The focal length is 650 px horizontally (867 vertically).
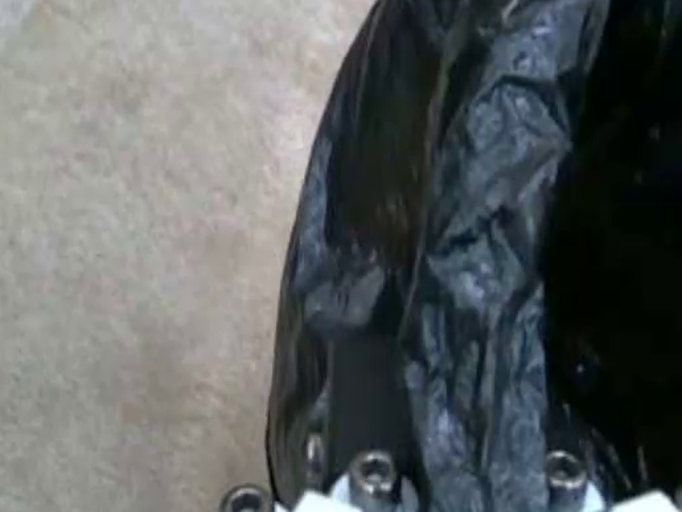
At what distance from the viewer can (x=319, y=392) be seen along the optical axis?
0.125m

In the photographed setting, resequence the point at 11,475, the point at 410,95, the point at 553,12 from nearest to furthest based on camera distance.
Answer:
the point at 553,12
the point at 410,95
the point at 11,475

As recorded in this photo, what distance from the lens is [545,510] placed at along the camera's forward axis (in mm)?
88

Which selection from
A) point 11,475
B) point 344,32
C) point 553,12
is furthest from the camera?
point 344,32

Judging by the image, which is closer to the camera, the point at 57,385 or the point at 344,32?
the point at 57,385

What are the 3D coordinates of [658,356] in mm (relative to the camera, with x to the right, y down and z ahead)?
(117, 28, 232)

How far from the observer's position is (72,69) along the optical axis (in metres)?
0.509

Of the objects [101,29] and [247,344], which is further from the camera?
[101,29]

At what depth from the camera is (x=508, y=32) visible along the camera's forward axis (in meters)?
0.110

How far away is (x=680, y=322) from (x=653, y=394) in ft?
0.077

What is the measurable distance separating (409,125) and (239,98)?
1.444 feet

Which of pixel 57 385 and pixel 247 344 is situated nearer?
pixel 57 385

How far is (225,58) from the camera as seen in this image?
0.571 metres

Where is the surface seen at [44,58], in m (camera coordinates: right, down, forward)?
(-0.220, -0.109, 0.504)

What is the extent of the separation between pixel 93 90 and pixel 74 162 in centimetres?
5.6

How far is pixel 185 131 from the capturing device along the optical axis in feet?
1.700

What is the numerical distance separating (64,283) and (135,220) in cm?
6.2

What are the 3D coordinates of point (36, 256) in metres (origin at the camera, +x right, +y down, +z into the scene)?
(-0.194, 0.001, 0.427)

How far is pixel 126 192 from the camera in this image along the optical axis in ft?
1.553

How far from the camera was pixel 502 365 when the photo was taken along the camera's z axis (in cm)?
9.5

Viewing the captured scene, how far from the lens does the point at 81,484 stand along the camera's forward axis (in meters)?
0.370

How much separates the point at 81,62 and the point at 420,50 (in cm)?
44.3

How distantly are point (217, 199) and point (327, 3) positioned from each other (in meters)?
0.237
